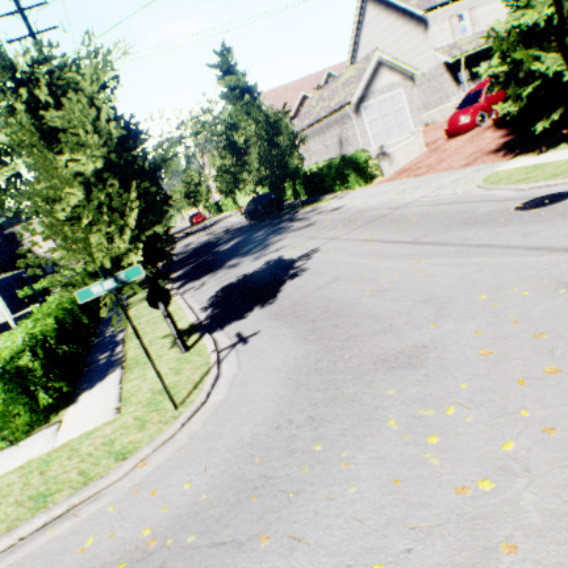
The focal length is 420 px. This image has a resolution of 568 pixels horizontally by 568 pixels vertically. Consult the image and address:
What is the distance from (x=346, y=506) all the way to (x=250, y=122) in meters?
24.5

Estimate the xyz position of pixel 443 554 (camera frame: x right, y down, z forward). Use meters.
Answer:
(1.12, 1.91, 2.92)

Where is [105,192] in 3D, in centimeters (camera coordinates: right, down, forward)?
(-284, -144, 663)

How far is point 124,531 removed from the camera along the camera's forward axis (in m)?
4.31

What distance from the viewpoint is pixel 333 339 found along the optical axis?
22.8 feet

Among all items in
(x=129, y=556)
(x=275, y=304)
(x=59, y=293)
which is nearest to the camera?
(x=129, y=556)

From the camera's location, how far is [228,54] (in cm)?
4046

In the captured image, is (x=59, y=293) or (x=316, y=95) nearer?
(x=59, y=293)

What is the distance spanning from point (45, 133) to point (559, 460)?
8.19 metres

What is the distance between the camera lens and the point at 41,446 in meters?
7.05

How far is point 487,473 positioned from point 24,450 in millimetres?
7489

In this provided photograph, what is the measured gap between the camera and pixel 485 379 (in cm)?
458

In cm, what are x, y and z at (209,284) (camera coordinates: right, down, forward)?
(-279, 5, 1555)

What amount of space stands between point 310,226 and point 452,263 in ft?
36.6

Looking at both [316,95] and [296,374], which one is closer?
[296,374]

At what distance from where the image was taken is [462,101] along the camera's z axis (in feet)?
77.5

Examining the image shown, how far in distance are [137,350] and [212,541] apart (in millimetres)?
7426

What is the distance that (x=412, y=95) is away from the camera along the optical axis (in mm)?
30282

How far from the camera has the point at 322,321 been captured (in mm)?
7867

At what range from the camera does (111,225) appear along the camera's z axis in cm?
754

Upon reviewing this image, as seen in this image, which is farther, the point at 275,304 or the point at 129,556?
the point at 275,304

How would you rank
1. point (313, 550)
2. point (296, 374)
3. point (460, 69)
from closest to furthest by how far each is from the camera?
point (313, 550)
point (296, 374)
point (460, 69)

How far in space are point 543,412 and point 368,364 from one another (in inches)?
88.3
